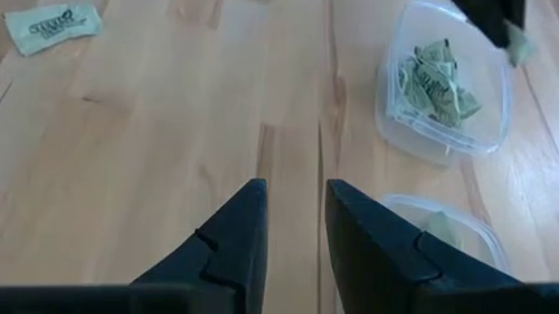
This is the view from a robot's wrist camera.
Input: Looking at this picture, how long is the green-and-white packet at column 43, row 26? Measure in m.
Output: 0.060 m
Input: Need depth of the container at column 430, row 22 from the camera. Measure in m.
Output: 0.365 m
